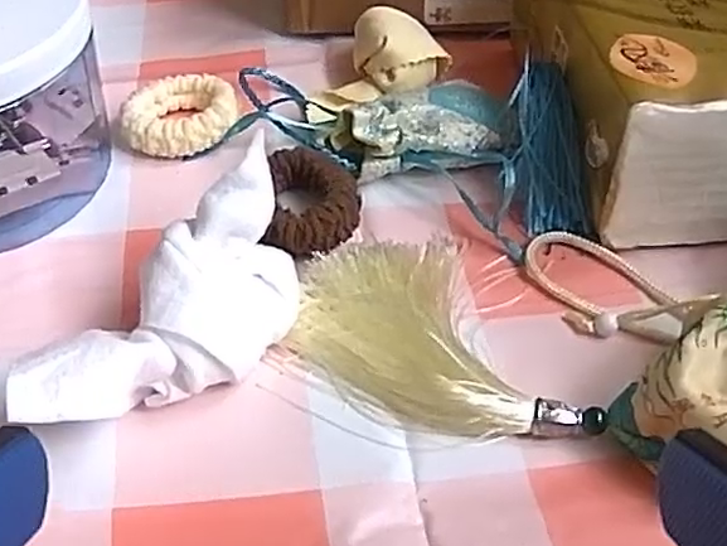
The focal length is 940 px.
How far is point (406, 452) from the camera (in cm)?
25.0
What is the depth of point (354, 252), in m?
0.309
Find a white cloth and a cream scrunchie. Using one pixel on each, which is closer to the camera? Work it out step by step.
White cloth: at (222, 298), depth ≈ 25.7 cm
Cream scrunchie: at (179, 115), depth ≈ 37.5 cm
Compare the depths: 25.7 < 37.5
Answer: white cloth
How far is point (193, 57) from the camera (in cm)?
41.0
